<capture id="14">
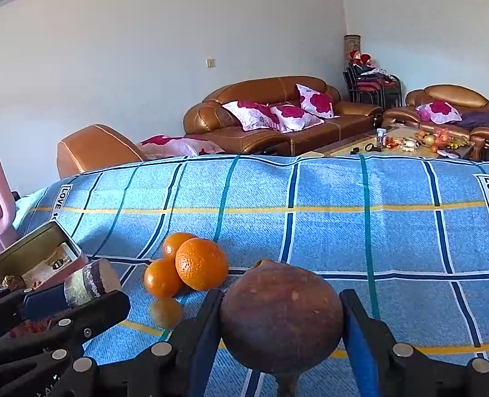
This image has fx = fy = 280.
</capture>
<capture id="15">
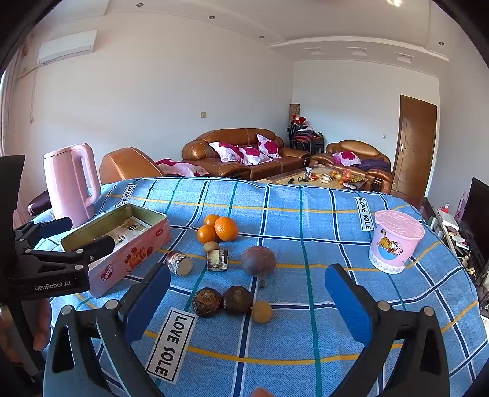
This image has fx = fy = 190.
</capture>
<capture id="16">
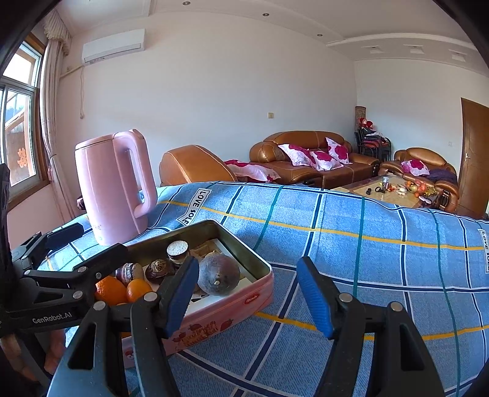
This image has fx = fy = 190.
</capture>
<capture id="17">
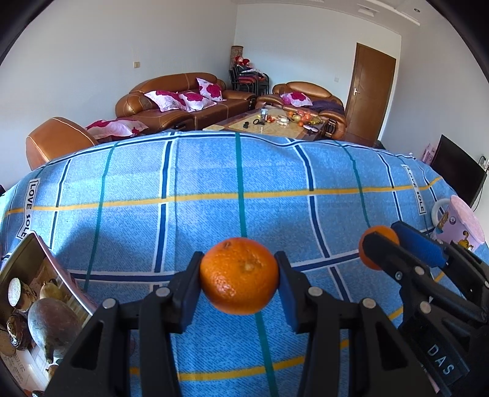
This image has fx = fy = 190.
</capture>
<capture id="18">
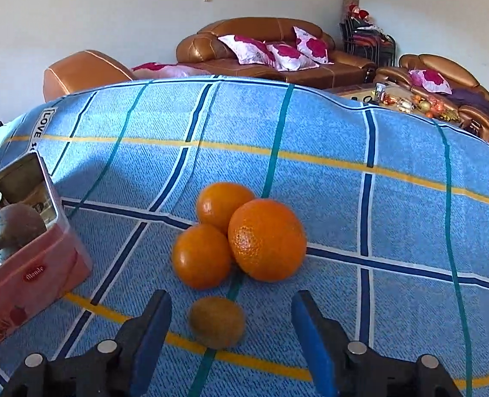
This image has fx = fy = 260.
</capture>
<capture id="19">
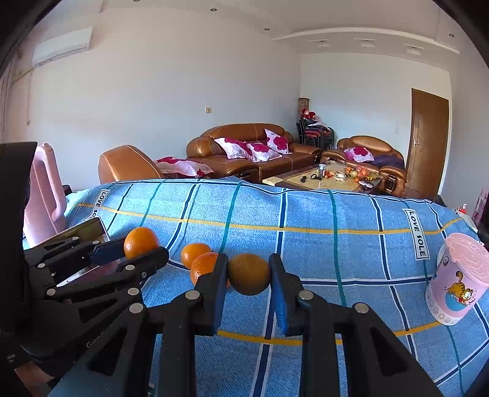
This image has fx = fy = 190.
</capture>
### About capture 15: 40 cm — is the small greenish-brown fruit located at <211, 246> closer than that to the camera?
Yes

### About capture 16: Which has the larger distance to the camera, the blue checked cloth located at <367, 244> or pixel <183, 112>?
Pixel <183, 112>

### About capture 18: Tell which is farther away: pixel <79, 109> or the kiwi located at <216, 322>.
Pixel <79, 109>

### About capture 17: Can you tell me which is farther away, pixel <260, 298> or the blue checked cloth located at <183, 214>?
The blue checked cloth located at <183, 214>

